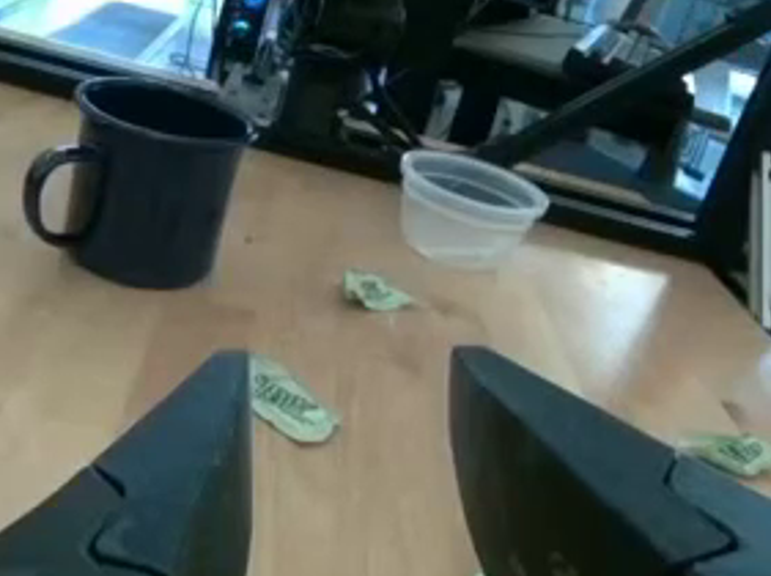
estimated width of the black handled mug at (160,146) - 10.1 cm
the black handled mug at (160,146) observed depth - 45.8 cm
